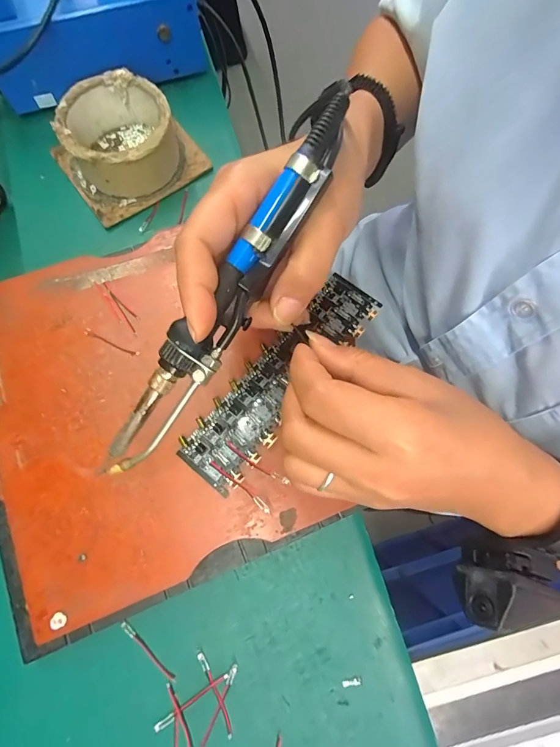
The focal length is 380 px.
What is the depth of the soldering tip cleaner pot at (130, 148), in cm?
31.5
